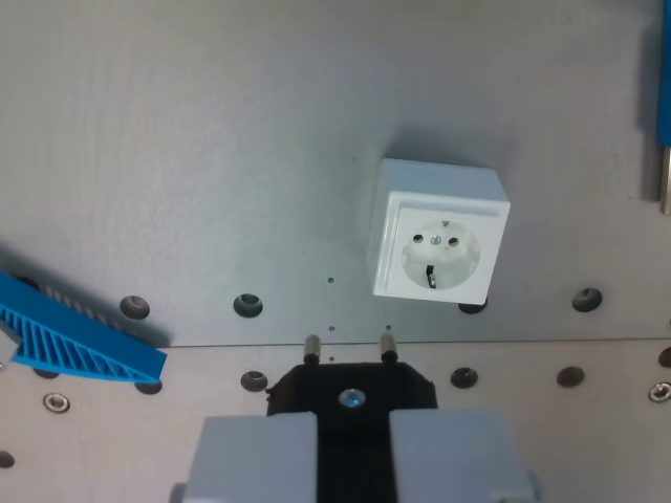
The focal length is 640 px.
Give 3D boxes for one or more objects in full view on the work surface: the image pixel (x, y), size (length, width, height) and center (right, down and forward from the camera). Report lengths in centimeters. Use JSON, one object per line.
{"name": "white power socket", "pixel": [437, 230], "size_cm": [6.4, 6.2, 4.9], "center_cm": [5.2, -1.3, 34.6]}

